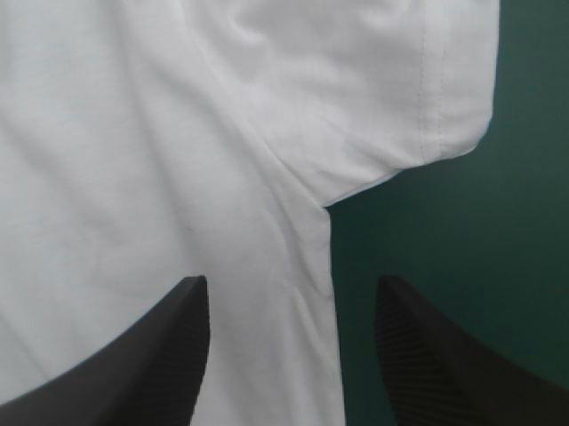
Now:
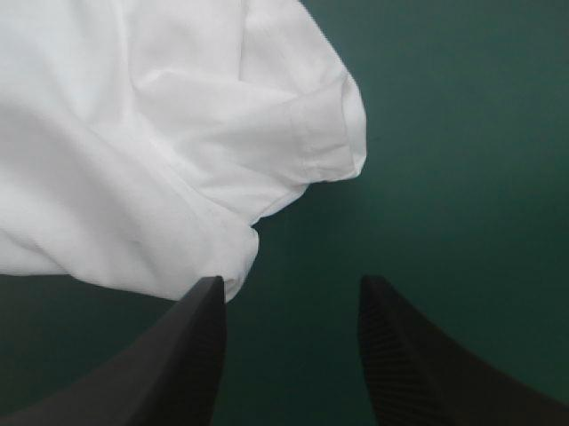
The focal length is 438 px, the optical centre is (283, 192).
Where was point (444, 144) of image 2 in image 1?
out of view
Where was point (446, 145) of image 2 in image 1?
out of view
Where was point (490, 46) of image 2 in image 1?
out of view
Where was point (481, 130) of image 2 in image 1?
out of view
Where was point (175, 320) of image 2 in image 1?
on the gripper
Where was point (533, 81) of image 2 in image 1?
out of view
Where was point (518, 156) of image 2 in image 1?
out of view
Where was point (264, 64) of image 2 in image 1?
out of view
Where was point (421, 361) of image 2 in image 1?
on the gripper
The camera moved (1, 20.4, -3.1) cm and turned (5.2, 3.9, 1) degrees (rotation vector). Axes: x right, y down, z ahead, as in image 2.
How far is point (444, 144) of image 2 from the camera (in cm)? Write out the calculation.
Match in image 1: out of view, so can't triangulate
Depth ≈ 22.0 cm
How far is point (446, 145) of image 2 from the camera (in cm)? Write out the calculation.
Match in image 1: out of view, so can't triangulate
Depth ≈ 22.0 cm
